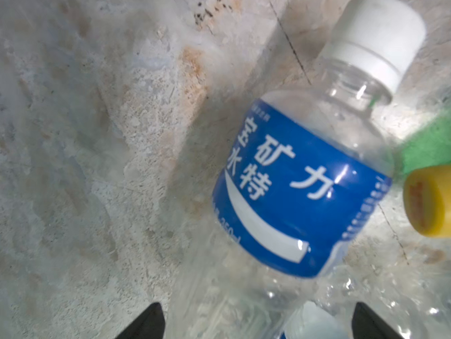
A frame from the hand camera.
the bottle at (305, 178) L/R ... right
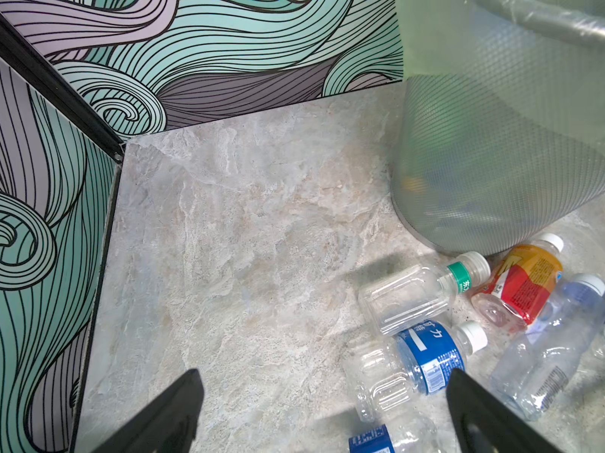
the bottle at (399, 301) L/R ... right
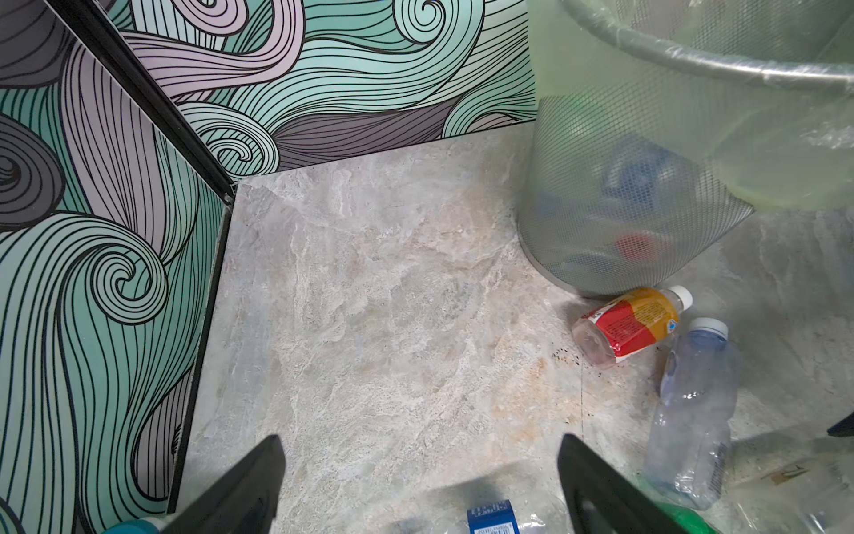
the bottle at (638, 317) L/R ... right
